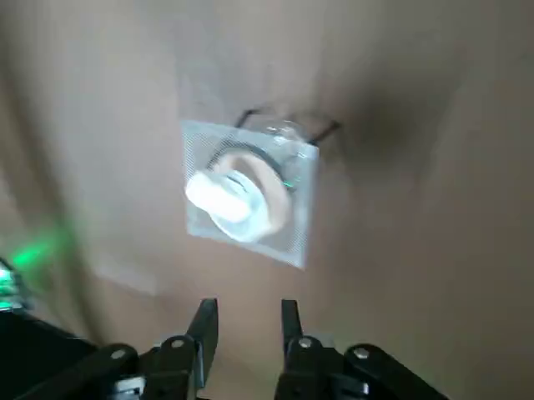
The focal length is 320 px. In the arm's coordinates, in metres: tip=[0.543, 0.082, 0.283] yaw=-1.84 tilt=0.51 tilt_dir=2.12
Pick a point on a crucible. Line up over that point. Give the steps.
Crucible: pixel (271, 196)
Going straight down, the gripper lands at: (342, 146)
Gap right in the image ≈ -0.041 m
Gap up in the image ≈ -0.009 m
Image right, in the arm's axes = (cos(yaw), sin(yaw)) = (cos(-1.84), sin(-1.84)) = (-0.266, -0.964)
Image up, in the arm's axes = (-sin(yaw), cos(yaw)) = (0.964, -0.266)
Move = gap right · image right + gap up · image up = -0.041 · (-0.266, -0.964) + (-0.009) · (0.964, -0.266) = (0.002, 0.042) m
Goal = tip + move = (0.543, 0.082) + (0.002, 0.042) = (0.545, 0.124) m
Distance to move = √(0.002² + 0.042²) = 0.042 m
Already lined up (within 0.02 m)? 0.042 ≥ 0.02, so no
